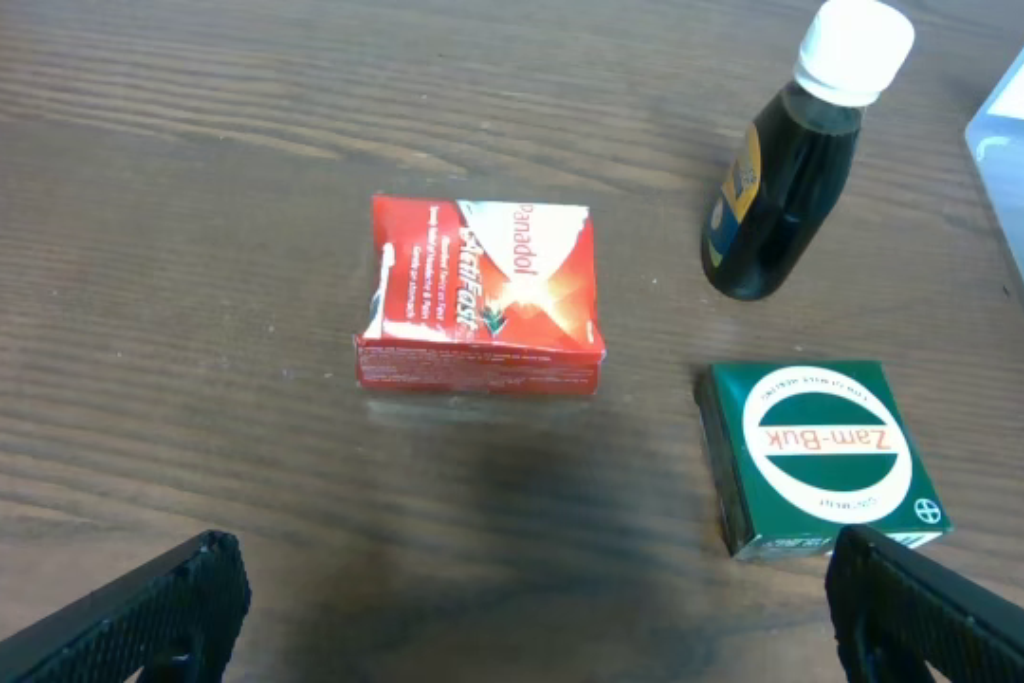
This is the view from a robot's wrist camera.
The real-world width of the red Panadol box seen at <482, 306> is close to 8 centimeters.
